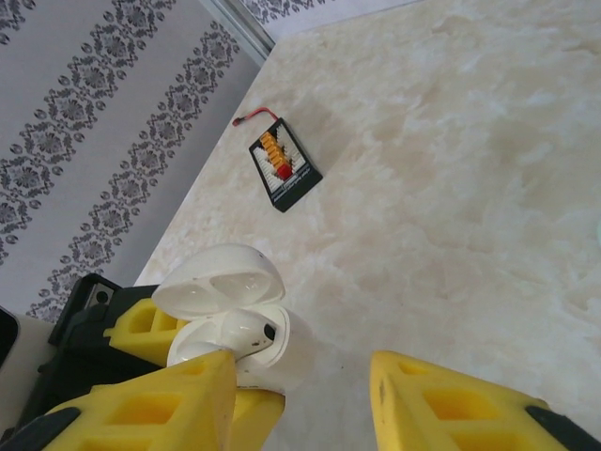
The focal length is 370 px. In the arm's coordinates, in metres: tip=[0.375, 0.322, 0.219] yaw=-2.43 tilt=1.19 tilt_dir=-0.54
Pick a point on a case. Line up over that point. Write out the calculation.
Case: at (282, 343)
Going straight down, the gripper lands at: (506, 440)
Error right in the image: about -0.010 m
Error up in the image: about 0.010 m
Image right, in the arm's axes = (cos(yaw), sin(yaw)) = (cos(-2.43), sin(-2.43)) = (-0.757, -0.653)
Image up, in the arm's axes = (-sin(yaw), cos(yaw)) = (0.653, -0.757)
Move = error right * image right + error up * image up = -0.010 * (-0.757, -0.653) + 0.010 * (0.653, -0.757) = (0.014, -0.001) m
Goal = tip + move = (0.375, 0.322) + (0.014, -0.001) = (0.389, 0.321) m
Distance to move = sqrt(0.014^2 + (-0.001)^2) = 0.014 m
Lined up to begin with (within 0.02 m)? 0.014 < 0.02, so yes
